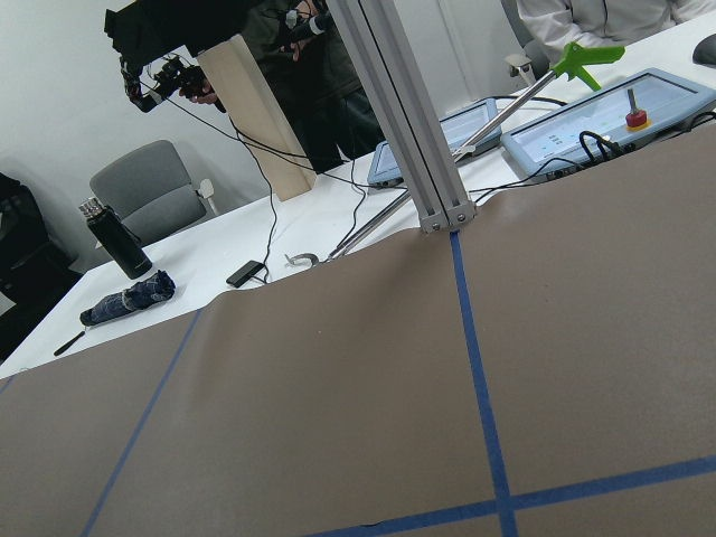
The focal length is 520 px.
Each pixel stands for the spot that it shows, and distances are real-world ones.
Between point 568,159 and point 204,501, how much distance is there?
0.69m

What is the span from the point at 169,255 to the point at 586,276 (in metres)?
1.17

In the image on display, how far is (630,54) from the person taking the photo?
112.1cm

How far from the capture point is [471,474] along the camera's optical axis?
1.205 ft

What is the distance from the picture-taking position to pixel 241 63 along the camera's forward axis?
1167 mm

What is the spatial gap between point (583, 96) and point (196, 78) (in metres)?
0.85

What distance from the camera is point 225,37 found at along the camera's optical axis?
1.16 metres

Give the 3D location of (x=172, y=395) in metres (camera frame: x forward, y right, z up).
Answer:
(0.626, -0.225, -0.156)

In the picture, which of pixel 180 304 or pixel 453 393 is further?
pixel 180 304

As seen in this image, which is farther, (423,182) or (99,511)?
(423,182)

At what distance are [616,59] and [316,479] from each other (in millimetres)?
1009

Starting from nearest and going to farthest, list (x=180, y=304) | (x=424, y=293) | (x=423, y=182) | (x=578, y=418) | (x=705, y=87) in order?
(x=578, y=418), (x=424, y=293), (x=423, y=182), (x=705, y=87), (x=180, y=304)

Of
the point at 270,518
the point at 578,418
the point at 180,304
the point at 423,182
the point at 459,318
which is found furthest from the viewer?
the point at 180,304

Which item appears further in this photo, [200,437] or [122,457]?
[122,457]

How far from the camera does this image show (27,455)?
0.66 metres

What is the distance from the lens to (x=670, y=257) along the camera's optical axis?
448 millimetres

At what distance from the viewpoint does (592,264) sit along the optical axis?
0.48 meters

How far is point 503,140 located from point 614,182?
1.427ft

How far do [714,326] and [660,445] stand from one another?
11.1cm

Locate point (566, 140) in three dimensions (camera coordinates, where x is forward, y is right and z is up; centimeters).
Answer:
(86.9, 35.1, 21.3)

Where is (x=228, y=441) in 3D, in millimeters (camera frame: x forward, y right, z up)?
(512, -128, -174)

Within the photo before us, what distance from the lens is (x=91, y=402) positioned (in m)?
0.70

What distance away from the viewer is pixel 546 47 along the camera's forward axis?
5.264 feet
